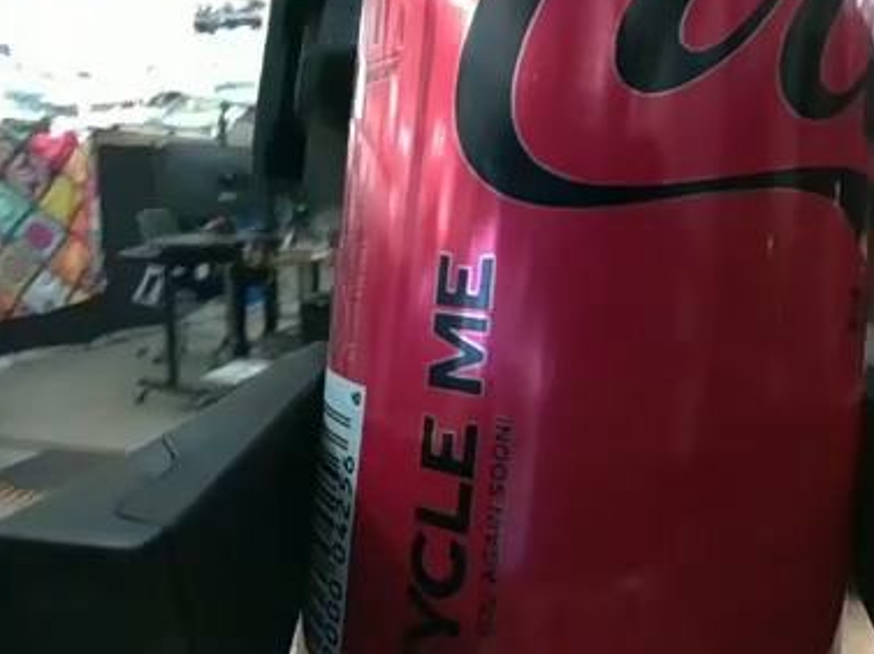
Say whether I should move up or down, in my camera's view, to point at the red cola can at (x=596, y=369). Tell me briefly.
Up, in the image.

